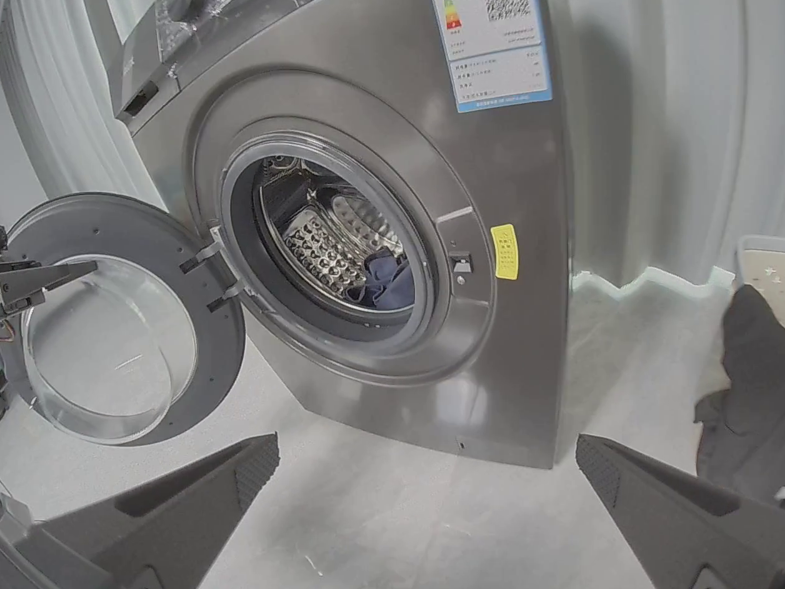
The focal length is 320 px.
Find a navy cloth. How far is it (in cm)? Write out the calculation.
Location: (388, 286)
Endpoints: (375, 308), (396, 257)
Size in pixels = √((396 − 375)² + (308 − 257)²) = 55 px
Physical size ≈ 9.8 cm
Distance from the camera = focal length × physical size ÷ size in pixels = 320 × 9.8 ÷ 55 = 57.0 cm
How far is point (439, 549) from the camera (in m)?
0.460
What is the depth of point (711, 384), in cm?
53.6
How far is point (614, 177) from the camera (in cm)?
69.7
